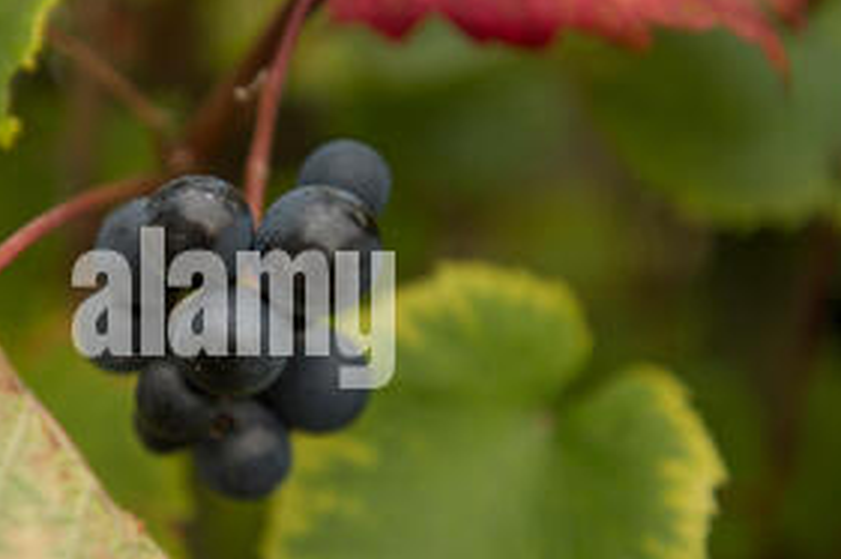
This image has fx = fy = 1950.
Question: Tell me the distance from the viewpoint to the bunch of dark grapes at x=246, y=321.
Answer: Depth: 0.226 m.

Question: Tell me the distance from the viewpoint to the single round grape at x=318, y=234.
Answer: Depth: 0.234 m.

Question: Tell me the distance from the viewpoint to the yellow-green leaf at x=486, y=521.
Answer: Depth: 0.302 m.

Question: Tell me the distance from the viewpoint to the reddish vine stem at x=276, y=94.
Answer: Depth: 0.254 m.

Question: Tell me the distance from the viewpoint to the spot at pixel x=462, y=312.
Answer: Depth: 0.326 m.

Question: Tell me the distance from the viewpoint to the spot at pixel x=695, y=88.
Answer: Depth: 0.348 m.

